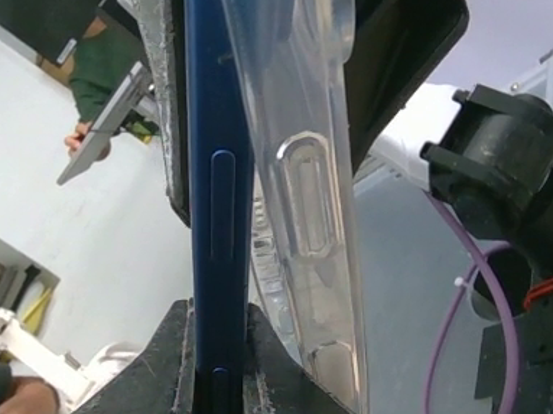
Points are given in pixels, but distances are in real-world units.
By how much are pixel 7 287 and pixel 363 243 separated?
2104mm

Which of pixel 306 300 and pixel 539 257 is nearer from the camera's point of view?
pixel 306 300

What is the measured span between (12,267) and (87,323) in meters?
0.40

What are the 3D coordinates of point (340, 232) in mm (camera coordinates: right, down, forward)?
(9, 4, 97)

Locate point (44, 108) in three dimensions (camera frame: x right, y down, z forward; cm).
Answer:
(-112.0, -47.1, 295.1)

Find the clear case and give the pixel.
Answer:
(306, 97)

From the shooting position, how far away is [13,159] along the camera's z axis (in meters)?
2.74

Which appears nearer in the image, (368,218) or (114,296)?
(368,218)

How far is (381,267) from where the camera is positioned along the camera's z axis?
72.9 centimetres

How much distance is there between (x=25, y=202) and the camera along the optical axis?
8.845ft

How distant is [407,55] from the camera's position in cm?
17.2

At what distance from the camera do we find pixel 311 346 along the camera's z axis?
0.335 feet

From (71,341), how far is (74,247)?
0.43m

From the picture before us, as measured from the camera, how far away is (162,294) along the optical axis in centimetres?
295.8

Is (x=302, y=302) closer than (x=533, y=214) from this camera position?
Yes

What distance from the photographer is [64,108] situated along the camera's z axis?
9.937 ft

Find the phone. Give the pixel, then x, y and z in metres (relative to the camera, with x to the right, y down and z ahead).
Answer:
(215, 169), at (-0.008, -0.005, 0.082)

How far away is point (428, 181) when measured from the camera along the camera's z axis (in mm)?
459

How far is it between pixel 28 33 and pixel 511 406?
1063mm
